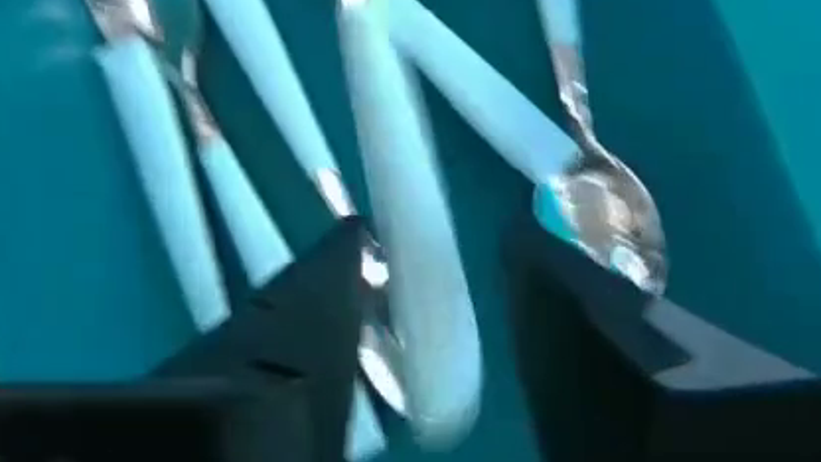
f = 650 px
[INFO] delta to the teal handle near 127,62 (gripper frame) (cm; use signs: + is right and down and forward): (-8.1, -1.5, 7.6)
